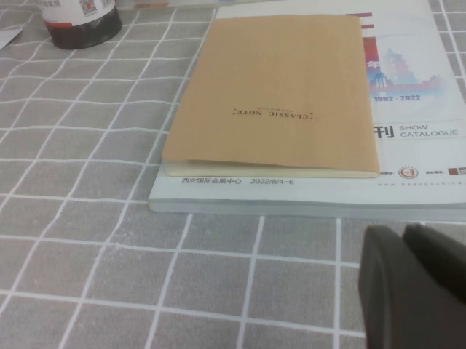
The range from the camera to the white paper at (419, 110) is 33 centimeters.
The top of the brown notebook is 3 centimeters above the table.
